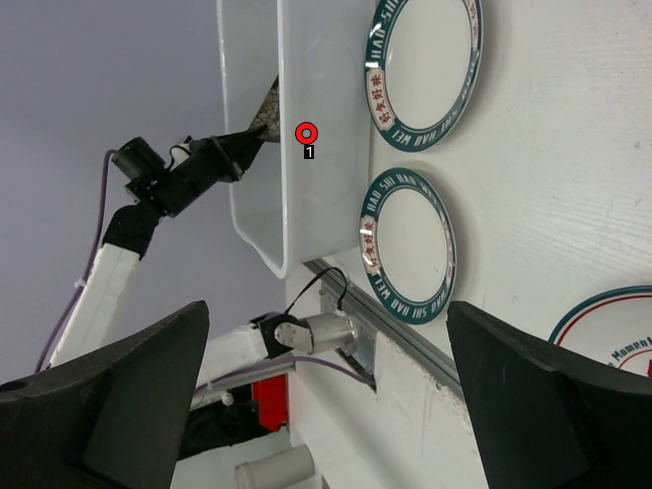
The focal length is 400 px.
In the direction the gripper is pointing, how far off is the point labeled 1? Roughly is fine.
35 cm

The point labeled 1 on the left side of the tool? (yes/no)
yes

